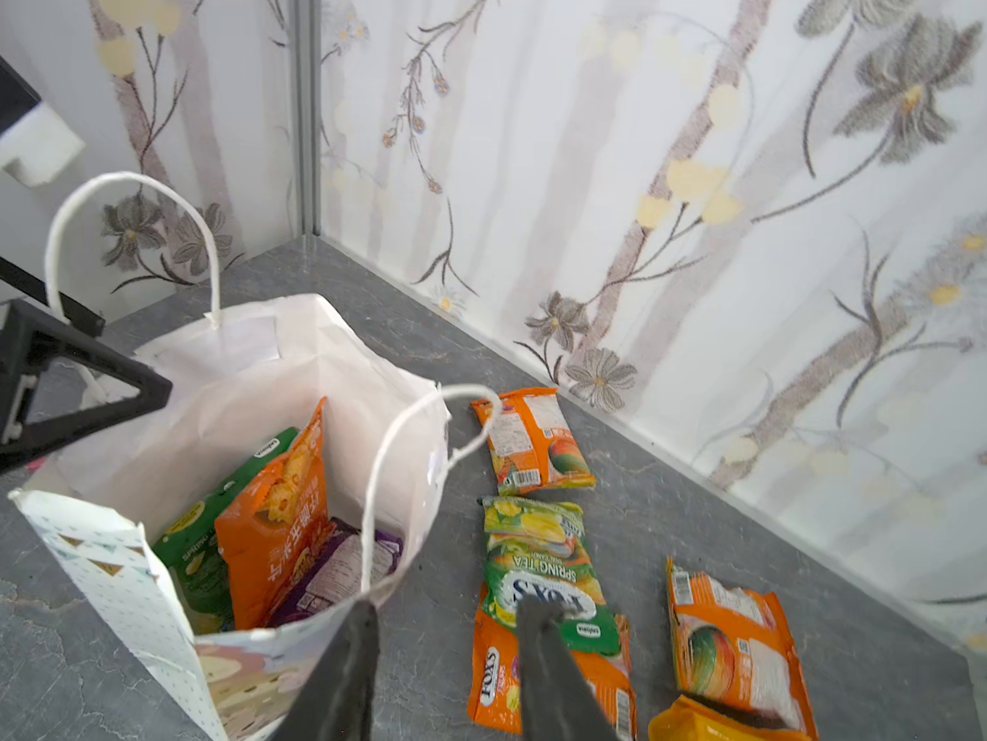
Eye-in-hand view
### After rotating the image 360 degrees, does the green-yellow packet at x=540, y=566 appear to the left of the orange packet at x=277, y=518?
no

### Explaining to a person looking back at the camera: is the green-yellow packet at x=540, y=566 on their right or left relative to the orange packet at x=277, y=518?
left

